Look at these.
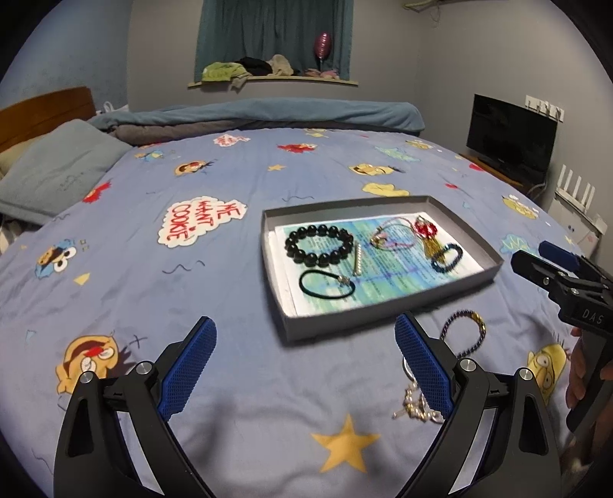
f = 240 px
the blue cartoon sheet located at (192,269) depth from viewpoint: 274 millimeters.
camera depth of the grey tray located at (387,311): 207 millimeters.
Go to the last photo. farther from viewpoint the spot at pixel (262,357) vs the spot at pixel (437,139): The spot at pixel (437,139).
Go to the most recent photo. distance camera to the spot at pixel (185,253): 295 millimeters.
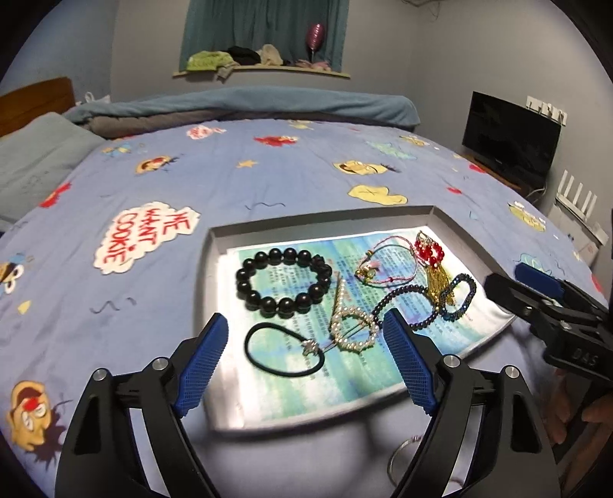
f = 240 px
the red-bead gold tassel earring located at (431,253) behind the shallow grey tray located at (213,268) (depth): 44 millimeters.
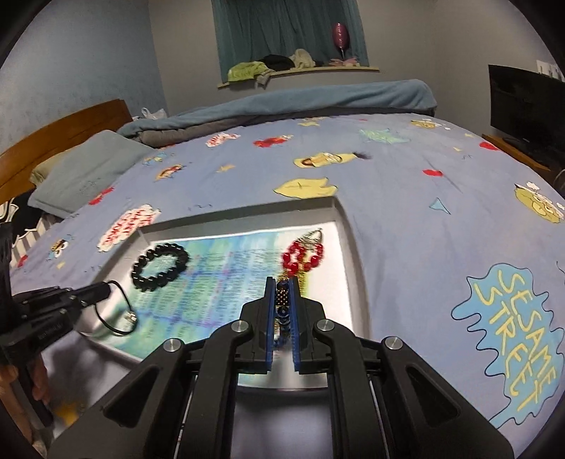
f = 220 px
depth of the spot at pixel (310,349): 65 millimeters.
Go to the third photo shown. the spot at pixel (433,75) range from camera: 1368 millimeters.
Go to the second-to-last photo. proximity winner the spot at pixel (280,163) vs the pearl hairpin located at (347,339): The pearl hairpin located at (347,339).
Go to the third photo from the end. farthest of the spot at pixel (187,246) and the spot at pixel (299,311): The spot at pixel (187,246).
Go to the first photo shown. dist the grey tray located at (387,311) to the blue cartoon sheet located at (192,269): 233 millimeters.
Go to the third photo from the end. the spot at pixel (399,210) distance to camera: 381 millimeters.
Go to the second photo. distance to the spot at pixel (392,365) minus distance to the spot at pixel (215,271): -62 millimeters.
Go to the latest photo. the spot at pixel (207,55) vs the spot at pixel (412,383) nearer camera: The spot at pixel (412,383).
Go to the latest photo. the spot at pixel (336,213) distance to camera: 232 millimeters.
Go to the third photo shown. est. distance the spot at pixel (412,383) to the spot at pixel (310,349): 37 millimeters.
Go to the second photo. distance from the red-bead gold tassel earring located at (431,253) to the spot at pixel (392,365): 158 millimeters.
